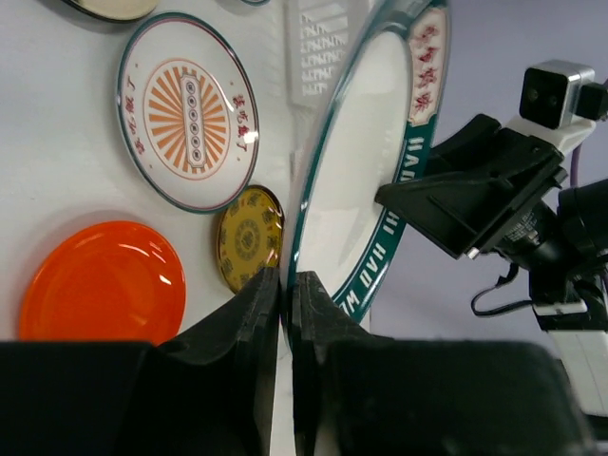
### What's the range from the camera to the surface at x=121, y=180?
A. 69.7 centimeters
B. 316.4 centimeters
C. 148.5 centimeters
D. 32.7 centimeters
D

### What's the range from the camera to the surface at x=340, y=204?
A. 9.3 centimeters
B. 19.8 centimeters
B

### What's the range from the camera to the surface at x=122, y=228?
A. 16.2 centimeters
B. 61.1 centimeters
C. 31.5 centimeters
C

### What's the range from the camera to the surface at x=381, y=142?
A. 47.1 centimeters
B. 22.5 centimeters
B

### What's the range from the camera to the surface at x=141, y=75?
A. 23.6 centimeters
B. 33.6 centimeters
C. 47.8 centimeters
B

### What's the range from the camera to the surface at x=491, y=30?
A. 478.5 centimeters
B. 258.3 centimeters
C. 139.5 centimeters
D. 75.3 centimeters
D

